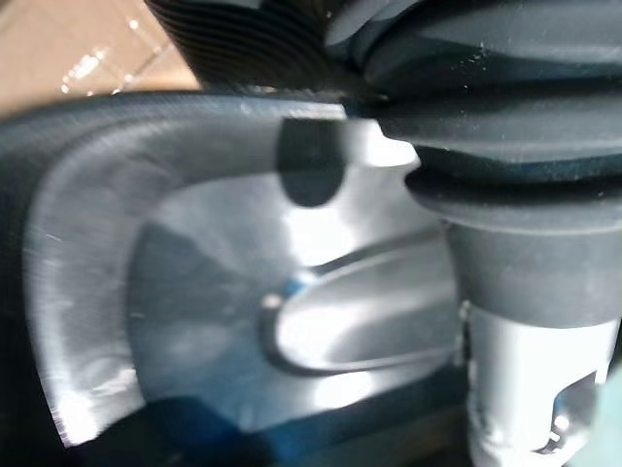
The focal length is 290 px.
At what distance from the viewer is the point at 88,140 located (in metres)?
0.083

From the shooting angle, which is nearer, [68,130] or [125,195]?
[68,130]

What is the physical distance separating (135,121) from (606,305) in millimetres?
116

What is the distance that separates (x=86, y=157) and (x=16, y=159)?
0.054 feet

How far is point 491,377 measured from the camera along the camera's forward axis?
7.5 centimetres

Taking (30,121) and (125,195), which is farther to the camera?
(125,195)

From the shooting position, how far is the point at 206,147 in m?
0.099

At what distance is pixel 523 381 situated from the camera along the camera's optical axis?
0.070m

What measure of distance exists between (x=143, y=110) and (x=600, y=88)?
89 mm

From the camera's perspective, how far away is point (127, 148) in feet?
0.299

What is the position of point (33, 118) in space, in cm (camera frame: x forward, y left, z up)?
(6.8, 6.6, 2.9)

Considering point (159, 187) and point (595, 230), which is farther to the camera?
point (159, 187)

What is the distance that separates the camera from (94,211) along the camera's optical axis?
11.0 cm

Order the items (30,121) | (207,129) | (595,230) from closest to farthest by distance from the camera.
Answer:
(595,230) → (30,121) → (207,129)

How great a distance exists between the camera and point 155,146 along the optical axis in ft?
0.305

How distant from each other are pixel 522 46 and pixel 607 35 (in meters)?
0.014

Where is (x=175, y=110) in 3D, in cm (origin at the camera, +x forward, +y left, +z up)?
(6.6, 3.2, 3.0)

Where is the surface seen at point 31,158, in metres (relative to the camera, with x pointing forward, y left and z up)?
(0.077, 0.075, 0.023)

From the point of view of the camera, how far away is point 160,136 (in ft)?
0.296

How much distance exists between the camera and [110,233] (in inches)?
4.85

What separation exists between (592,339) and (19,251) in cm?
15.7

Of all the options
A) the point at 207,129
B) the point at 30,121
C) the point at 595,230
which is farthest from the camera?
the point at 207,129
